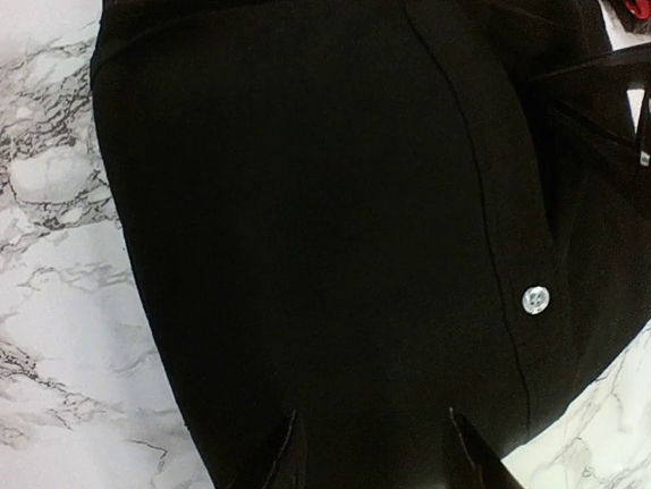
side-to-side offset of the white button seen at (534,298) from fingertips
right: 6.7 centimetres
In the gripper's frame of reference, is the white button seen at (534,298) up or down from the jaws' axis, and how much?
up: 0.1 centimetres
